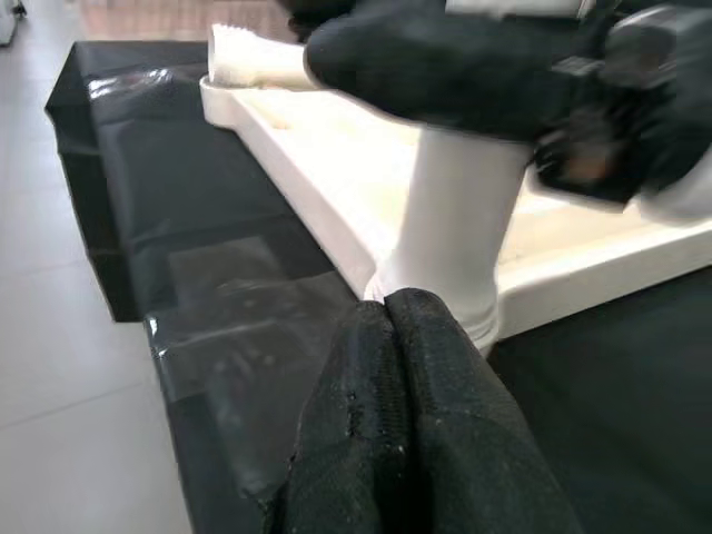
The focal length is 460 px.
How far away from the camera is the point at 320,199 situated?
0.228 meters

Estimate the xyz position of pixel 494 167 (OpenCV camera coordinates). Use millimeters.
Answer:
(35, -27, 118)

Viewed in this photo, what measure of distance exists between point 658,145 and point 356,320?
0.227 ft

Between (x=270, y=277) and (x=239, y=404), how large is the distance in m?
0.076

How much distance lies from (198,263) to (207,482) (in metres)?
0.118

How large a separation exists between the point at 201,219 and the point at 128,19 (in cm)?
68.5

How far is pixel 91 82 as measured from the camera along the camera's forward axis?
0.433 meters

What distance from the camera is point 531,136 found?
99mm

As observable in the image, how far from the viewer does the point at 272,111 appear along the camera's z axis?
332mm

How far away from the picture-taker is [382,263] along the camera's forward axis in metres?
0.178

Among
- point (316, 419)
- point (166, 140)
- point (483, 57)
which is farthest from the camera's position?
point (166, 140)

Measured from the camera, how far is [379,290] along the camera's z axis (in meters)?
0.172

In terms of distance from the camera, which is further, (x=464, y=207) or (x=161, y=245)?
(x=161, y=245)

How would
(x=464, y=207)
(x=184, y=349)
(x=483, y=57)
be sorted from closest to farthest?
1. (x=483, y=57)
2. (x=464, y=207)
3. (x=184, y=349)

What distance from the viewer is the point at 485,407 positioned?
6.1cm

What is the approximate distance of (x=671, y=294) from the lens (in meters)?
0.245

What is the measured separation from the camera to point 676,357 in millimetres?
207

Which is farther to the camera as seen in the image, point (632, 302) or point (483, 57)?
point (632, 302)

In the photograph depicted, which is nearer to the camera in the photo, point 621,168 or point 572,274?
point 621,168

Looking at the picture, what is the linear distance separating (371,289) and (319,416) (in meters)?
0.120

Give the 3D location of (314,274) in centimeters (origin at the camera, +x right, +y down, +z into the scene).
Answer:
(-2.5, 0.2, 23.0)

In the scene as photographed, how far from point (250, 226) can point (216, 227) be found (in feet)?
0.063

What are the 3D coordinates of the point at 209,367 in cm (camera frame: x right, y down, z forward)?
(-6.0, 3.8, 17.4)
